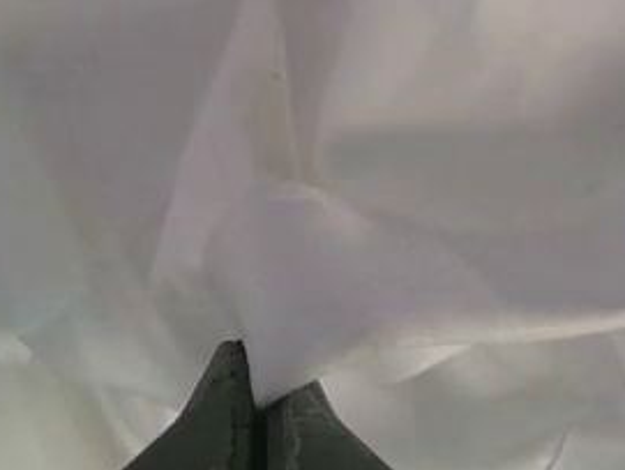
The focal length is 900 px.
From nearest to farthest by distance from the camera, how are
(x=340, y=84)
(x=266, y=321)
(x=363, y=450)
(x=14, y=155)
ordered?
(x=363, y=450)
(x=266, y=321)
(x=340, y=84)
(x=14, y=155)

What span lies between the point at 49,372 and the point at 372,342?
221 mm

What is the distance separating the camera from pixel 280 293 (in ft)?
0.427

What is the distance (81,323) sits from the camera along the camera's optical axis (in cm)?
29.0

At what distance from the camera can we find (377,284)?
13.1cm

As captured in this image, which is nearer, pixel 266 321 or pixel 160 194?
pixel 266 321

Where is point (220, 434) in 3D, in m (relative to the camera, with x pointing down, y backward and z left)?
(0.023, -0.101, 0.011)

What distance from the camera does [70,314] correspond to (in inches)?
11.41

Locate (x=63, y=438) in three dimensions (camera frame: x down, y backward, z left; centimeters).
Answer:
(7.3, -31.5, 8.9)

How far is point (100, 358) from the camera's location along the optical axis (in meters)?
0.290

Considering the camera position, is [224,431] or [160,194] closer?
[224,431]

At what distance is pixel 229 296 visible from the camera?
0.438 ft

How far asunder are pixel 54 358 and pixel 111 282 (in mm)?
34

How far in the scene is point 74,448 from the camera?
0.316 meters

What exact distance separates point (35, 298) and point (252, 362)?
18.3 centimetres

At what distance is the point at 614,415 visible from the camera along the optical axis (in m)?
0.211

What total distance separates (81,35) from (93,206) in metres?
0.063

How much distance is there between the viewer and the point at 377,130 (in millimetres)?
197

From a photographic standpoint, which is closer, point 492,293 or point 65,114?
point 492,293

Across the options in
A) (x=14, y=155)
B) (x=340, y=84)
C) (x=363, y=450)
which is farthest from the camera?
(x=14, y=155)

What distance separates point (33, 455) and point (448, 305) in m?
0.227

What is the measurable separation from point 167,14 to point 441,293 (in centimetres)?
22.0

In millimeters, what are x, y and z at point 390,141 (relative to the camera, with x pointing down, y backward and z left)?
(-20, -196, -17)
